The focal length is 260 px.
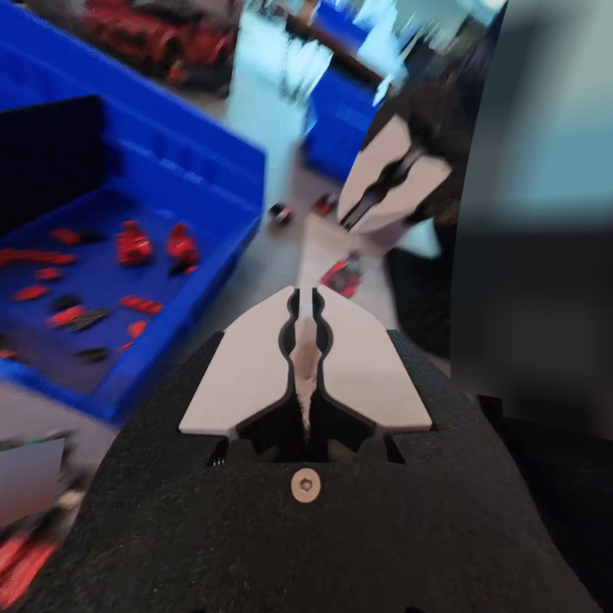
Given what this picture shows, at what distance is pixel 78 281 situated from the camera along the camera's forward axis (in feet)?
0.622

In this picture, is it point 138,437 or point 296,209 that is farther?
point 296,209

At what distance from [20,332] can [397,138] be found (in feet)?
0.960

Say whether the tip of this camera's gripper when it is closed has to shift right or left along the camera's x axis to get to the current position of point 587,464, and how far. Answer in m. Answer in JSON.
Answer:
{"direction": "right", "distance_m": 0.221}

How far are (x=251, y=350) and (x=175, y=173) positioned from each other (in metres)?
0.223

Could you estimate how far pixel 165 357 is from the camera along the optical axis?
0.153 meters

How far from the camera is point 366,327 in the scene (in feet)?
0.318

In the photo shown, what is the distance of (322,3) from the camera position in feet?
4.405

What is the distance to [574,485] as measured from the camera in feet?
0.669

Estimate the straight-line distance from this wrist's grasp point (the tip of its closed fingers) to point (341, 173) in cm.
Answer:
40.5

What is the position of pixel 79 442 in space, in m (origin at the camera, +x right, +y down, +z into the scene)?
(-0.127, 0.076, 0.144)

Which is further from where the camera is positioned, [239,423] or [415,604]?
[239,423]

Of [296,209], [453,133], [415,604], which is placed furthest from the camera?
[296,209]

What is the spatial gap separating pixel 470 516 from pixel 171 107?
28.4 cm

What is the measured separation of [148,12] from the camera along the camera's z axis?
36.5 cm

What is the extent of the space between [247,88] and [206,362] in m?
0.709

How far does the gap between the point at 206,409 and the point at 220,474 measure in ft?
0.066

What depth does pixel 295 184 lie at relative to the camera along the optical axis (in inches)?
16.13

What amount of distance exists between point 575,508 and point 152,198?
449 mm

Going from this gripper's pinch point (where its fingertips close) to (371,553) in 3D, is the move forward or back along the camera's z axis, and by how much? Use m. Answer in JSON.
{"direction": "back", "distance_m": 0.103}

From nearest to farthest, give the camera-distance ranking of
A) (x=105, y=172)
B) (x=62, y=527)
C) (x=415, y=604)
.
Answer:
1. (x=415, y=604)
2. (x=62, y=527)
3. (x=105, y=172)

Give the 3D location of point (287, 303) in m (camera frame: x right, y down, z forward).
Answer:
(-0.008, -0.001, 0.112)

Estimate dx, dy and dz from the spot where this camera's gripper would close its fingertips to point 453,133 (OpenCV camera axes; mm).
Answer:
(115, -126, 57)

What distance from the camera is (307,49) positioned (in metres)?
3.478

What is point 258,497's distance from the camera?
0.158ft

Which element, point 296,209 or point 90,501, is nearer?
point 90,501

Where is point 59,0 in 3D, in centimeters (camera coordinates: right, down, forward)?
(-31.2, -38.7, 32.5)
